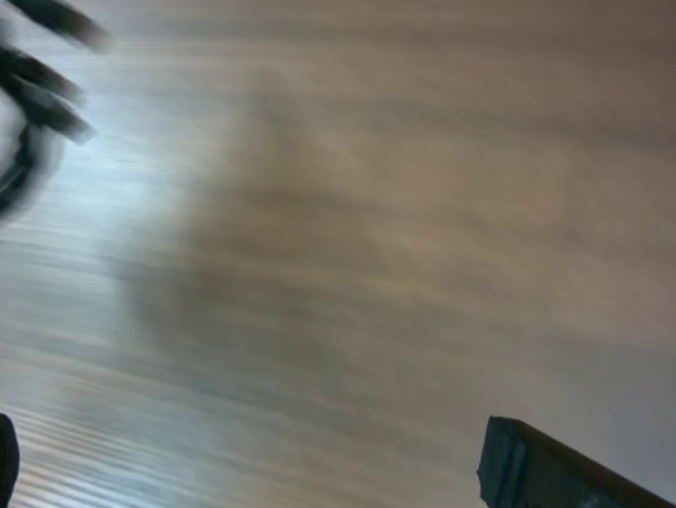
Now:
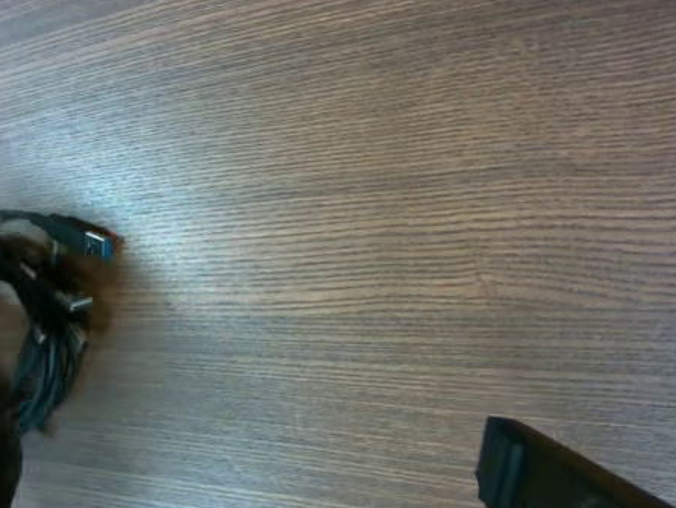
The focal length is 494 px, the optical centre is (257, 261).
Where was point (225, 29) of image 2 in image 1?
[273, 72]
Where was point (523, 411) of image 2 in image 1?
[415, 370]
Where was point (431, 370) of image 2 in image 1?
[363, 334]
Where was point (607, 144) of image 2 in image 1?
[500, 212]
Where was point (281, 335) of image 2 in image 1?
[267, 293]
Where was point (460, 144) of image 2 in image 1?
[413, 191]
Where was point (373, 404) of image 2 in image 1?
[321, 350]
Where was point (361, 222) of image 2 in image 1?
[339, 227]
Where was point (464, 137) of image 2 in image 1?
[417, 187]
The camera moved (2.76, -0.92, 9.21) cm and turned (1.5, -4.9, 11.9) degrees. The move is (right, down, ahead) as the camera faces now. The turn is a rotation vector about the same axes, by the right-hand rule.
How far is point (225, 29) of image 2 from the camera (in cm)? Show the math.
Same point in image 1: (273, 72)
Lens distortion: small
Without the rotation = (273, 72) rotated by (-1.5, 4.9, -11.9) degrees = (277, 82)
Shift in y = 82 - 29 = 53 px
Pixels from centre = 82 - 261 = -179 px
Depth = (focal length × move down - pixels from centre × move ahead) / shift = (494 × (-0.92) - (-179) × 9.21) / 53 = (-454.48 - (-1648.59)) / 53 = 1194.11 / 53 = 22.5 cm
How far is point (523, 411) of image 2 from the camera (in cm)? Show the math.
Same point in image 1: (415, 370)
Lens distortion: small
Without the rotation = (415, 370) rotated by (-1.5, 4.9, -11.9) degrees = (485, 347)
Shift in y = 347 - 411 = -64 px
Pixels from centre = 347 - 261 = 86 px
Depth = (focal length × move down - pixels from centre × move ahead) / shift = (494 × (-0.92) - 86 × 9.21) / (-64) = (-454.48 - 792.06) / (-64) = -1246.54 / (-64) = 19.5 cm
